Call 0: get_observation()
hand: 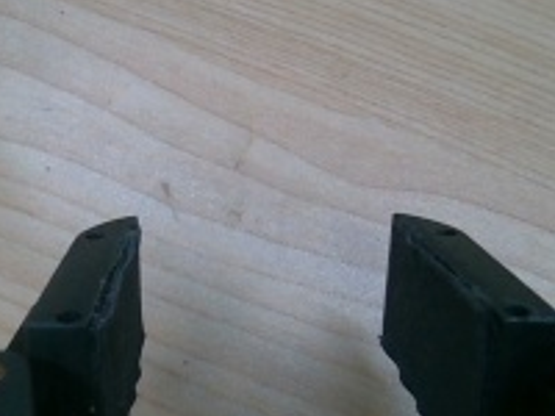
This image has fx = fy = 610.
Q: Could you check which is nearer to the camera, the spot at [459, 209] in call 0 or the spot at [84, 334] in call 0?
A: spot at [84, 334] in call 0
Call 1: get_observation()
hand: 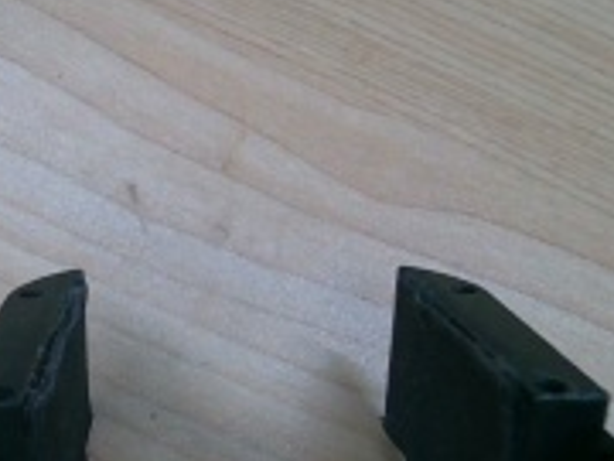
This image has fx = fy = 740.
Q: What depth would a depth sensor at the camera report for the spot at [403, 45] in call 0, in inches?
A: 6
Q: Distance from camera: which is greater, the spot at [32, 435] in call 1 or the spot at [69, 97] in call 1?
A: spot at [69, 97] in call 1
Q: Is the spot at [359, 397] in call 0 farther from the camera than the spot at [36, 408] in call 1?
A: yes
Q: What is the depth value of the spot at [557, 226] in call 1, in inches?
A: 5
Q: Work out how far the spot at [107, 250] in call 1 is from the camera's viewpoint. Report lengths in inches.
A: 5
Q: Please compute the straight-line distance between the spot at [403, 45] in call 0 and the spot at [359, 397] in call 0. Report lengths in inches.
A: 3
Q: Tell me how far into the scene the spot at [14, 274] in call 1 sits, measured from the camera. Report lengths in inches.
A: 4
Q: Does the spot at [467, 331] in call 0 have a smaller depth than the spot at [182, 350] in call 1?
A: yes
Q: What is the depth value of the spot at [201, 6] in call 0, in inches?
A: 6
